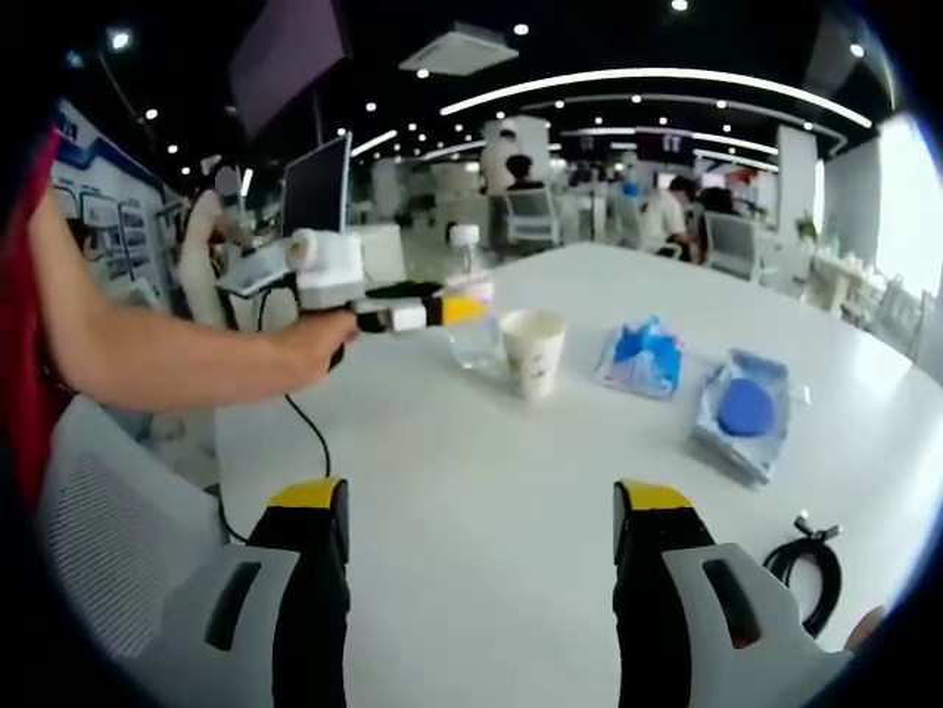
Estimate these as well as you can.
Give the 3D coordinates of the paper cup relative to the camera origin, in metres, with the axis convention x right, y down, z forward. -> (0.056, -0.002, 0.302)
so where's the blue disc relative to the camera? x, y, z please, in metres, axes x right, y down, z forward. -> (0.314, 0.060, 0.271)
